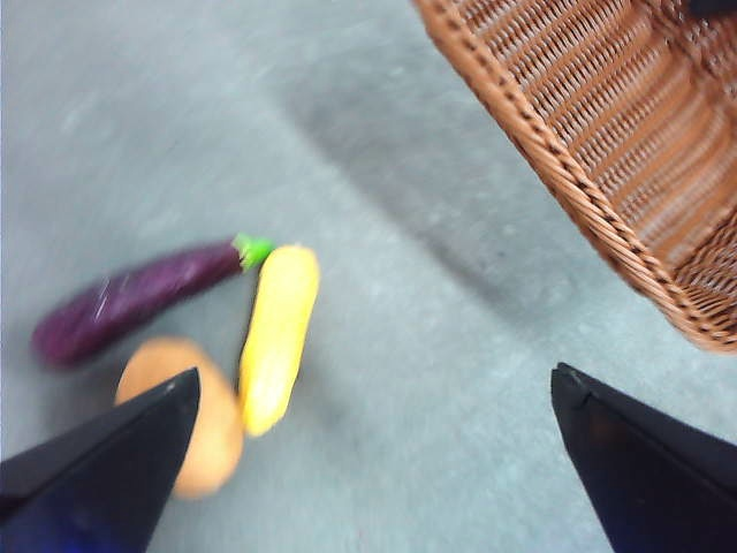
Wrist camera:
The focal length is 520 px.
Input: What is the Euclidean distance from the gripper fingertips to the corn at (278, 334)? Roughly is fine.
Output: ~0.23 metres.
Input: quick check: the basket at (622, 138) left or right of the tool tip
Output: Right.
Input: The basket at (622, 138): how far in front of the fingers, along the direction the hand points? Roughly is fine.
Output: ~0.26 metres.
